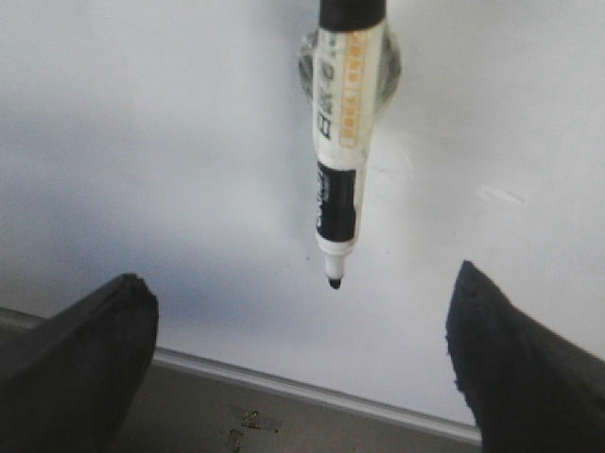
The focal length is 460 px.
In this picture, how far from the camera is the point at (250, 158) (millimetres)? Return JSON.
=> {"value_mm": 172}
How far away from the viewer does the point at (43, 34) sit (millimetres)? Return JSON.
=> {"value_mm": 151}
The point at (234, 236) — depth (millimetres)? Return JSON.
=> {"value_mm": 200}
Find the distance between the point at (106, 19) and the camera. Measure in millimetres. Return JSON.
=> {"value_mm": 145}
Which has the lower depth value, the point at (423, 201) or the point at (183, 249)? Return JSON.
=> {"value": "point at (423, 201)"}
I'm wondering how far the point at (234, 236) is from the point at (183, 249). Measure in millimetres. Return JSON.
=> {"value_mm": 28}
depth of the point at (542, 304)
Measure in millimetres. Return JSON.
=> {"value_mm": 201}
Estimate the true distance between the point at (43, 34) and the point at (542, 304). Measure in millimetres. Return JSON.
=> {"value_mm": 216}
